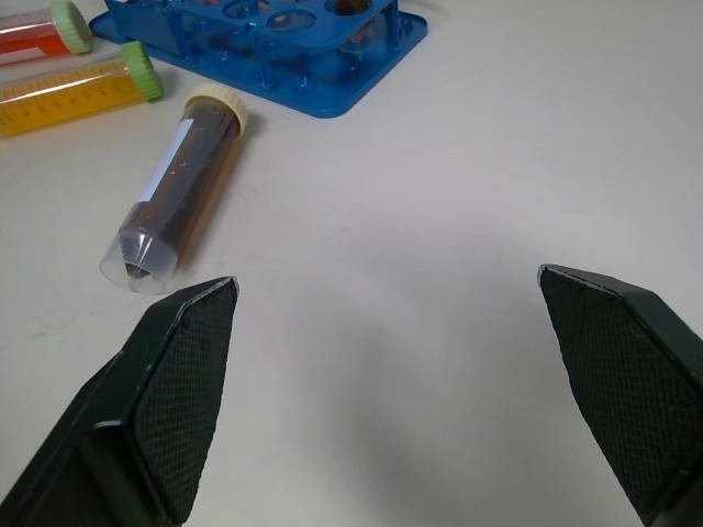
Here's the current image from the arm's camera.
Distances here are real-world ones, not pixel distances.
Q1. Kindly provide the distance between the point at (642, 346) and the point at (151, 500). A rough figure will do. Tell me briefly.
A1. About 8 centimetres apart.

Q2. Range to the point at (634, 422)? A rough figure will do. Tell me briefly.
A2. Approximately 7 centimetres.

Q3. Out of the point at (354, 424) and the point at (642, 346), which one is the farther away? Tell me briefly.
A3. I think the point at (354, 424).

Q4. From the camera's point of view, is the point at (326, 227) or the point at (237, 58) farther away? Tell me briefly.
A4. The point at (237, 58) is farther.

